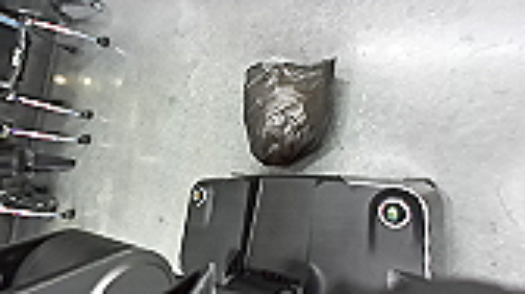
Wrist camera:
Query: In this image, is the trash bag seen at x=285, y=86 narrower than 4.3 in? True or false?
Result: false
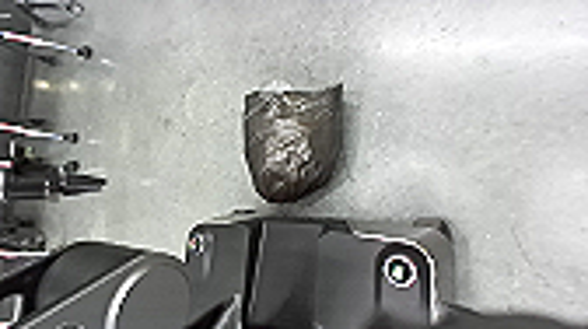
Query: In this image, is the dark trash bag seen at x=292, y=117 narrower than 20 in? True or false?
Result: true
